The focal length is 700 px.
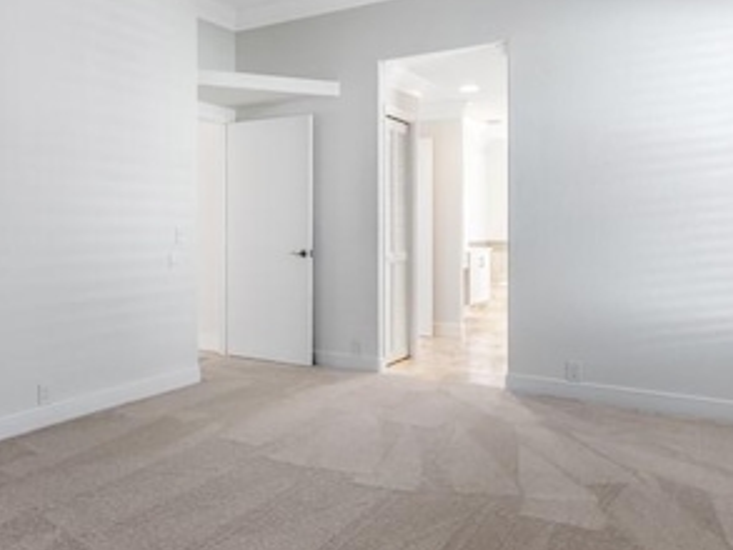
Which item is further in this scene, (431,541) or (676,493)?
(676,493)

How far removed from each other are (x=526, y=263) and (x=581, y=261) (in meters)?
0.34

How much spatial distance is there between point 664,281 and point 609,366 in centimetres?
64

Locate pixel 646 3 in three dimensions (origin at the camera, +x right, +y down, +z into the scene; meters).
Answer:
(1.69, -1.70, 4.76)

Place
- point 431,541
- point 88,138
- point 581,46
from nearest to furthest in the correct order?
point 431,541 < point 88,138 < point 581,46

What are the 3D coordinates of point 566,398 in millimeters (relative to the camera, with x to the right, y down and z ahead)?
(1278, 823, 5064)

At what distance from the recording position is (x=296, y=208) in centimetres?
588

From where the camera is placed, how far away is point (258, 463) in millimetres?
3434

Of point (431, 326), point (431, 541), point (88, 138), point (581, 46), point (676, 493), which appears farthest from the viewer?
point (431, 326)

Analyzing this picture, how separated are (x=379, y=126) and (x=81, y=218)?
8.53 ft

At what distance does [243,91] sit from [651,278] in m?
3.24

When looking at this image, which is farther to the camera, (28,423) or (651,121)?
(651,121)

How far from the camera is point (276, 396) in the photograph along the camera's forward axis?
15.8 feet

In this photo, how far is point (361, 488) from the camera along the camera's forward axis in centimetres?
319

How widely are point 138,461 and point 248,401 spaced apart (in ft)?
4.35

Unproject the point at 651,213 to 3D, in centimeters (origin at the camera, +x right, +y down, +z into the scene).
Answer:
(172, -39, 482)

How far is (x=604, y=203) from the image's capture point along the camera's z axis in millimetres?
4944

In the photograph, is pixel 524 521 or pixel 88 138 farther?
pixel 88 138

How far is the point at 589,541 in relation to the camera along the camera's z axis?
2.80 meters

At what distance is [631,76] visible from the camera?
4.80m

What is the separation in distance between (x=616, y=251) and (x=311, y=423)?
90.1 inches

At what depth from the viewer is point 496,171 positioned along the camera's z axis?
43.5ft

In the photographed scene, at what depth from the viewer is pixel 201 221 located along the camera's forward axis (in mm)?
6374
